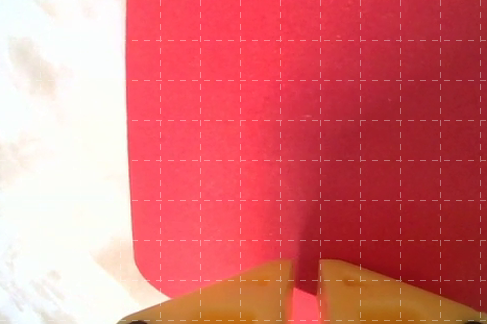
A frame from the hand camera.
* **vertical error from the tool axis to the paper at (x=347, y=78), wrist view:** Up: 5 cm
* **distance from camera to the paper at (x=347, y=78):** 8 cm
